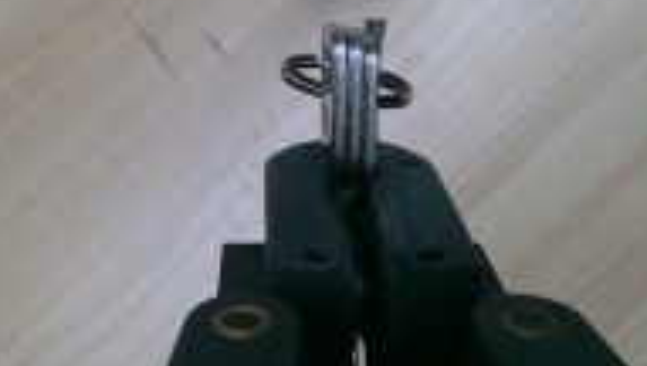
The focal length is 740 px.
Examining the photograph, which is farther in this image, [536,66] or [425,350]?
[536,66]

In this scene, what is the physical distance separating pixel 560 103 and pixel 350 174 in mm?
192

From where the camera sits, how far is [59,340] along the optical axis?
0.981 feet

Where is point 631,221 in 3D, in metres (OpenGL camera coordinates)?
(0.109, -0.014, -0.271)

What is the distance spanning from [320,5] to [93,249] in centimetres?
13.5

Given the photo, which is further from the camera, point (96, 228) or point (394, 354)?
point (96, 228)

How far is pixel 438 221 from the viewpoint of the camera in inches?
3.49

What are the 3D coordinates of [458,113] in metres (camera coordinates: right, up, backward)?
(0.050, 0.026, -0.279)

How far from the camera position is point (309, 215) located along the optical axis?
0.298 feet

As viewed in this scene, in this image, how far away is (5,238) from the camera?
0.303 meters

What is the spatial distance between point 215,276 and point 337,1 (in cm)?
11.8

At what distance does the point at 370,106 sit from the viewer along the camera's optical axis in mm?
99

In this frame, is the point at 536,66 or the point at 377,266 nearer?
the point at 377,266

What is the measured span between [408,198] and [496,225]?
0.626 feet

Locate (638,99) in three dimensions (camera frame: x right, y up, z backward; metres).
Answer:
(0.112, 0.030, -0.271)

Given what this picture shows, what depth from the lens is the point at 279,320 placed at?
0.074 metres

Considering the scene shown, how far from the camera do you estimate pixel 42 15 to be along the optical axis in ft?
0.989

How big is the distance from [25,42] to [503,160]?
20.1cm

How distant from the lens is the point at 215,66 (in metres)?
0.292

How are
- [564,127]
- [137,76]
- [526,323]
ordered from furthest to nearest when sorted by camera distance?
[137,76] → [564,127] → [526,323]

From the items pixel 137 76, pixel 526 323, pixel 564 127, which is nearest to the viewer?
pixel 526 323

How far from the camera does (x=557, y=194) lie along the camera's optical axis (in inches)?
10.80

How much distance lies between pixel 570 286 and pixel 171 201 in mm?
155
